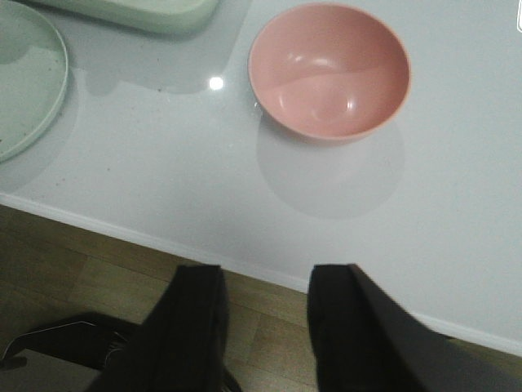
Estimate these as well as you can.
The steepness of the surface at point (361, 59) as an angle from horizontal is 55 degrees.
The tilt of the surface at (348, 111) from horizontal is 12 degrees.
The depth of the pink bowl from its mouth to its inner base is 49 millimeters.
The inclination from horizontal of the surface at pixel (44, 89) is 2 degrees.
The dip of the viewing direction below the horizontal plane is 71 degrees.
